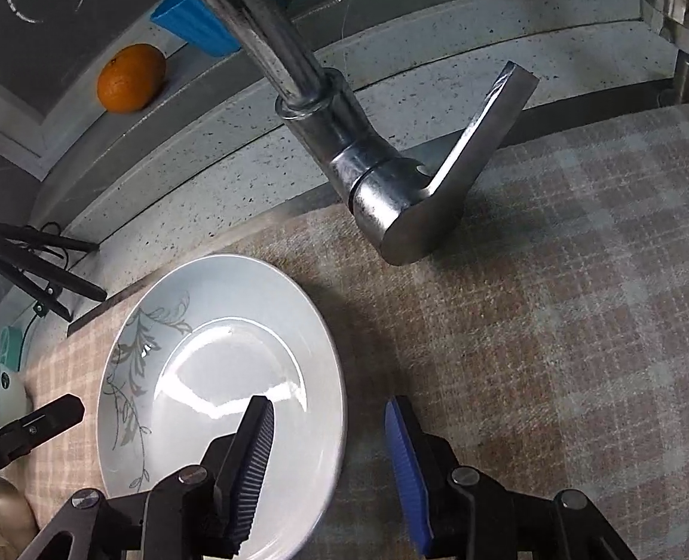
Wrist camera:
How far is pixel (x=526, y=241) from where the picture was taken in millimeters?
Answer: Roughly 162 mm.
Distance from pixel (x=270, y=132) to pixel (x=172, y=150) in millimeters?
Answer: Roughly 95 mm.
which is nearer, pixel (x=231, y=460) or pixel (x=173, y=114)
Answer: Pixel (x=231, y=460).
